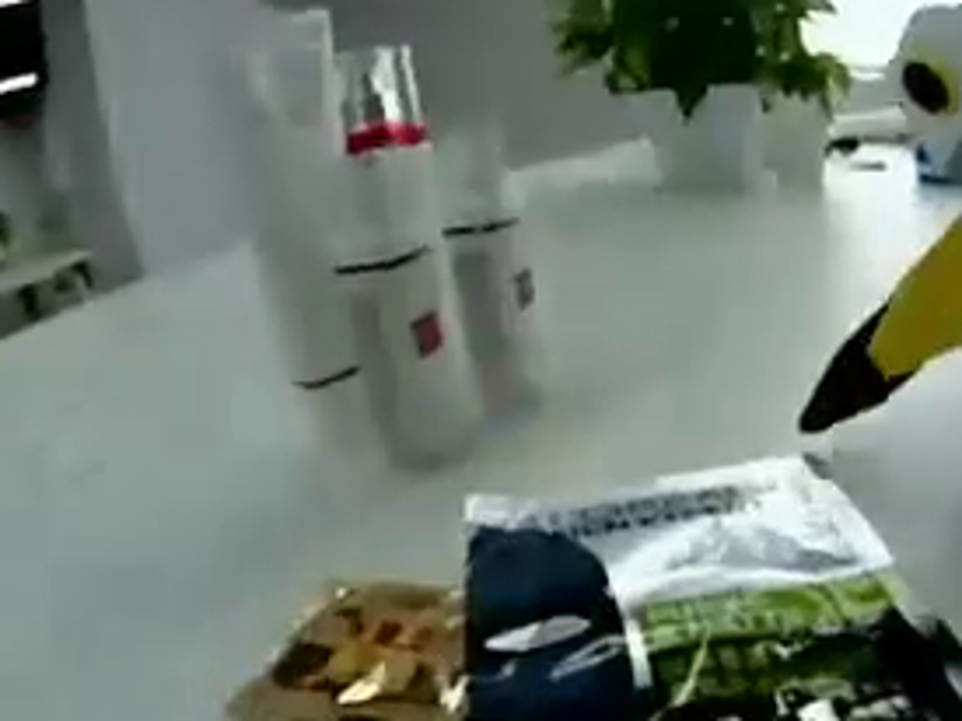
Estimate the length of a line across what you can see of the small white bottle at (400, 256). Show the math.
Physical size ≈ 3.8 cm
Endpoints: (337, 268), (440, 249)
Apparent size = √((440 − 337)² + (268 − 249)²) = 105 px
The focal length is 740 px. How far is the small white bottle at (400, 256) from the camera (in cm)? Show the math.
Depth = focal length × physical size ÷ apparent size = 740 × 3.8 ÷ 105 = 26.8 cm
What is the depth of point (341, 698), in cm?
16.6
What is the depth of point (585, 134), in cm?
246.8
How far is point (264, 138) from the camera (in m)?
0.251
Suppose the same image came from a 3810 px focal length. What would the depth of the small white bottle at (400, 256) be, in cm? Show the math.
Depth = focal length × physical size ÷ apparent size = 3810 × 3.8 ÷ 105 = 137.9 cm
